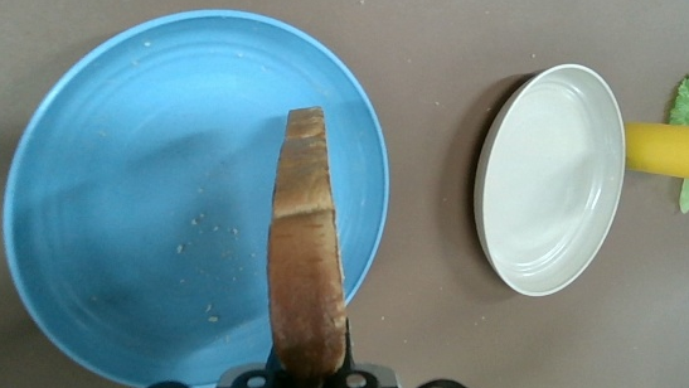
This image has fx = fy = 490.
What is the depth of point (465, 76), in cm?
37.5
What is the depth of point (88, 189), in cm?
23.0
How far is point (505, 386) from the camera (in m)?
0.464
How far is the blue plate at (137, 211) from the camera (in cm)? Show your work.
True span ~ 19.7 cm
Edge pixels: (29, 309), (356, 80)
Span in pixels = sqrt((356 - 29)**2 + (309 - 80)**2) = 399 px
Distance = focal length * true span / span in pixels = 490 * 19.7 / 399 = 24.2 cm
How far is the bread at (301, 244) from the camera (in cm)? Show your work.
True span ~ 1.6 cm
Edge pixels: (269, 247), (338, 241)
Span in pixels = sqrt((338 - 269)**2 + (247 - 241)**2) = 69 px
Distance = focal length * true span / span in pixels = 490 * 1.6 / 69 = 11.4 cm
